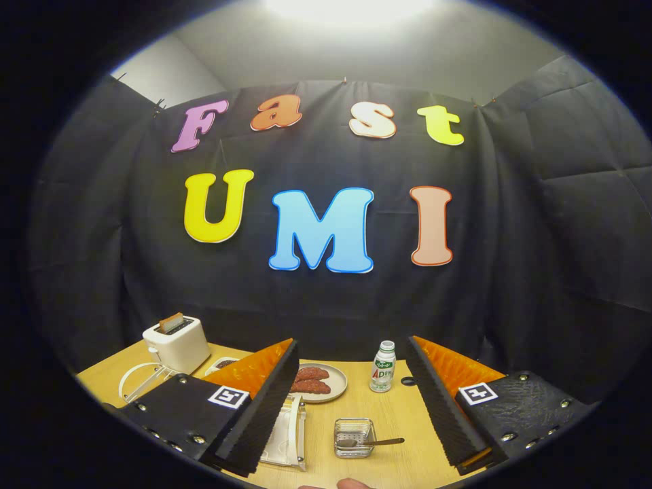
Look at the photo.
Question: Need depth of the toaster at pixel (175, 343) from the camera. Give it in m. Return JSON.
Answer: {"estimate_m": 0.435}

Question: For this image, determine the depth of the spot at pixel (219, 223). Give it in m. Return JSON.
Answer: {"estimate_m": 0.717}

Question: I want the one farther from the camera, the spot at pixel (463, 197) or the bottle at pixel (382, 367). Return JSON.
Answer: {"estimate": "spot at pixel (463, 197)"}

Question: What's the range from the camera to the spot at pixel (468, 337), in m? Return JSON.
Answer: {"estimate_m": 0.615}

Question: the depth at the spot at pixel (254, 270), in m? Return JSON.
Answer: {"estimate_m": 0.699}

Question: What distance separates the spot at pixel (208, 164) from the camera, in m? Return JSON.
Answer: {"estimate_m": 0.734}

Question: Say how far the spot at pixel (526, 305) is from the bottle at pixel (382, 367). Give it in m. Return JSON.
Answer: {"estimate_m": 0.506}

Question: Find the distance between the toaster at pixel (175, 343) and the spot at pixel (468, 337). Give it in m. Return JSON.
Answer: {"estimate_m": 0.946}

